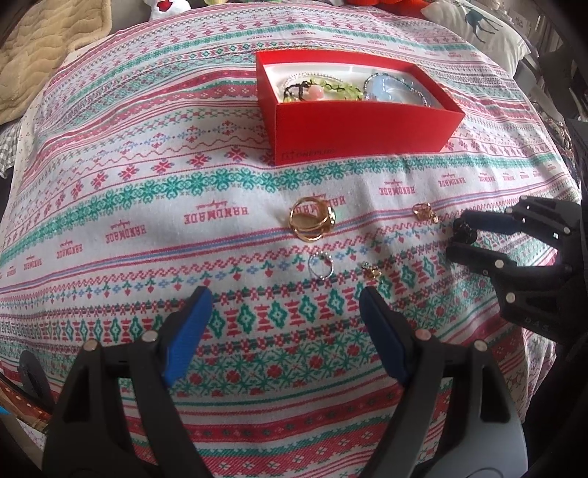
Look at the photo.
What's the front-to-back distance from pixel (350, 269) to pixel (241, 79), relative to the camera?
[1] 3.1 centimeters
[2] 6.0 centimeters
2
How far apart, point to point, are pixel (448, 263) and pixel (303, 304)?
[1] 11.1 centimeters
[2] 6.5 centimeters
1
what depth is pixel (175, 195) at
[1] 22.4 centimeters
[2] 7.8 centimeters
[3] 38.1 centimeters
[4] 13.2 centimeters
4
